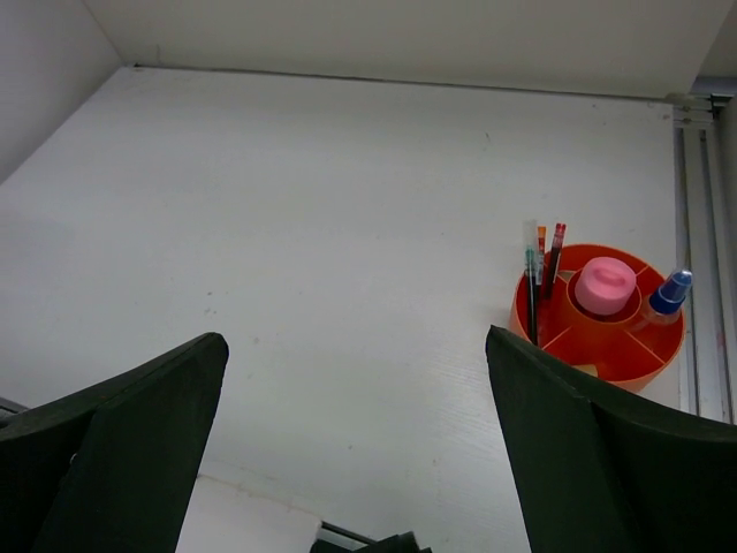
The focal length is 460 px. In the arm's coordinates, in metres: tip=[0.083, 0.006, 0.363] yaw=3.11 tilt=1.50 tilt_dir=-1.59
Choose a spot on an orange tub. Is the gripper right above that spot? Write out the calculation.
Orange tub: pixel (628, 357)
Spot straight below the gripper: (422, 514)
Error right in the image ≈ 0.200 m
Error up in the image ≈ 0.109 m
Image right, in the arm's axes = (cos(yaw), sin(yaw)) = (cos(3.11), sin(3.11)) = (-1.000, 0.032)
Image up, in the arm's axes = (-sin(yaw), cos(yaw)) = (-0.032, -1.000)
Move = error right × image right + error up × image up = 0.200 × (-1.000, 0.032) + 0.109 × (-0.032, -1.000) = (-0.203, -0.103) m
New position = tip + move = (0.083, 0.006) + (-0.203, -0.103) = (-0.120, -0.097) m
Distance to move = √((-0.203)² + (-0.103)²) = 0.228 m
Lined up (within 0.02 m)? 0.228 ≥ 0.02, so no
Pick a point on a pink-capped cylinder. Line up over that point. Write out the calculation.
Pink-capped cylinder: pixel (605, 287)
Spot straight below the gripper: (422, 514)
Error right in the image ≈ 0.170 m
Error up in the image ≈ 0.138 m
Image right, in the arm's axes = (cos(yaw), sin(yaw)) = (cos(3.11), sin(3.11)) = (-1.000, 0.032)
Image up, in the arm's axes = (-sin(yaw), cos(yaw)) = (-0.032, -1.000)
Move = error right × image right + error up × image up = 0.170 × (-1.000, 0.032) + 0.138 × (-0.032, -1.000) = (-0.174, -0.133) m
New position = tip + move = (0.083, 0.006) + (-0.174, -0.133) = (-0.091, -0.127) m
Distance to move = √((-0.174)² + (-0.133)²) = 0.219 m
Lined up before moving (within 0.02 m)? 0.219 ≥ 0.02, so no
